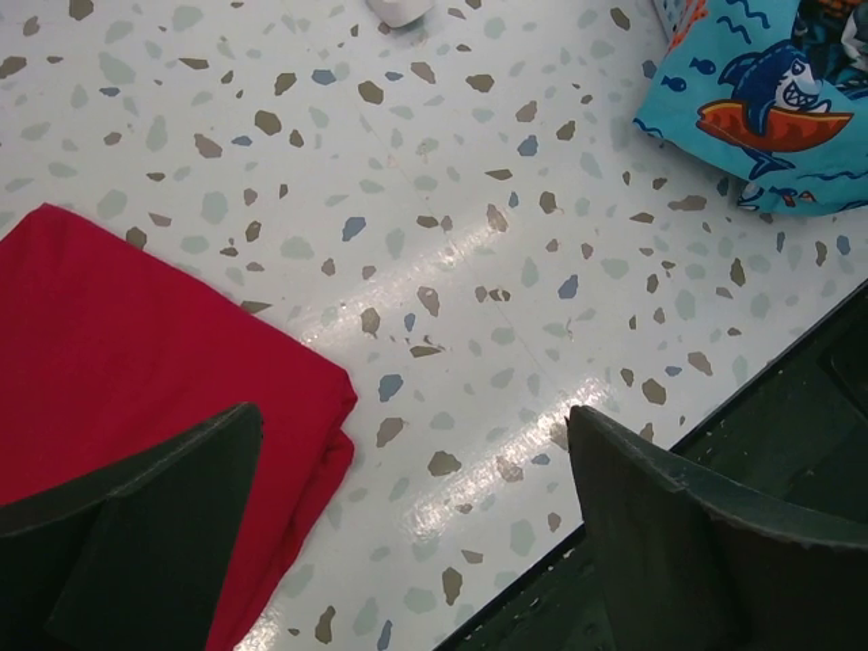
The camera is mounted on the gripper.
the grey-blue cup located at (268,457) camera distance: not in this picture
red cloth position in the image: (124,353)
